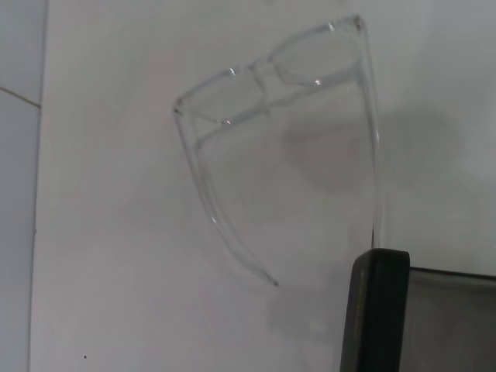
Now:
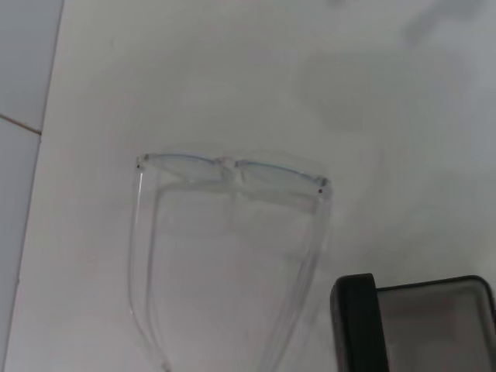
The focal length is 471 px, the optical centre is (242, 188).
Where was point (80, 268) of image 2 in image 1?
[90, 201]
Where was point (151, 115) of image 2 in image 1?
[135, 61]
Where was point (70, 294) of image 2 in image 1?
[84, 225]
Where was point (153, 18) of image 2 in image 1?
out of view
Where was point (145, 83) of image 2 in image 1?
[126, 39]
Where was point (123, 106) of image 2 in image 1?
[109, 63]
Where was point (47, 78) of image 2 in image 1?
[40, 61]
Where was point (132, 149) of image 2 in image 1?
[123, 93]
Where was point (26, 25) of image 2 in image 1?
[16, 16]
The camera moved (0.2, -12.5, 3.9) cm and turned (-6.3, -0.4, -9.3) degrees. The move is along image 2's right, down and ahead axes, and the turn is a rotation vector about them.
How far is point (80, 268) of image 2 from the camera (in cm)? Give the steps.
Match in image 1: (90, 201)
Lens distortion: small
Without the rotation = (90, 201) rotated by (6.3, 0.4, 9.3) degrees = (97, 125)
Shift in y = 125 - 268 = -143 px
Pixels from centre = 125 - 188 = -63 px
Depth = (focal length * move down - pixels from centre * move ahead) / shift = (471 * (-12.5) - (-63) * 3.9) / (-143) = (-5887.5 - (-245.7)) / (-143) = -5641.8 / (-143) = 39.5 cm
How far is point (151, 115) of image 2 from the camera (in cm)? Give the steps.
Match in image 1: (135, 61)
Lens distortion: small
Without the rotation = (135, 61) rotated by (6.3, 0.4, 9.3) degrees = (161, -12)
Shift in y = -12 - 115 = -127 px
Pixels from centre = -12 - 188 = -200 px
Depth = (focal length * move down - pixels from centre * move ahead) / shift = (471 * (-12.5) - (-200) * 3.9) / (-127) = (-5887.5 - (-780)) / (-127) = -5107.5 / (-127) = 40.2 cm
